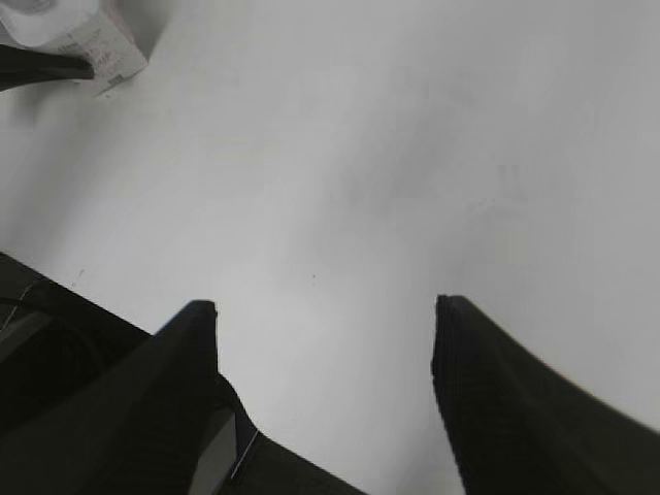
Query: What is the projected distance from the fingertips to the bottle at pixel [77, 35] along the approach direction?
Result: about 24.1 cm
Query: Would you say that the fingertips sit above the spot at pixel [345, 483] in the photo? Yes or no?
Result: yes
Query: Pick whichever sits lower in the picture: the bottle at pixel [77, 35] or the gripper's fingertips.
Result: the gripper's fingertips
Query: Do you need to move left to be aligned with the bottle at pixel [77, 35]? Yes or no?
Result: yes
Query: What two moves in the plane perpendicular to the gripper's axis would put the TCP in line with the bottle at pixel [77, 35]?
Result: left 14.9 cm, up 5.1 cm
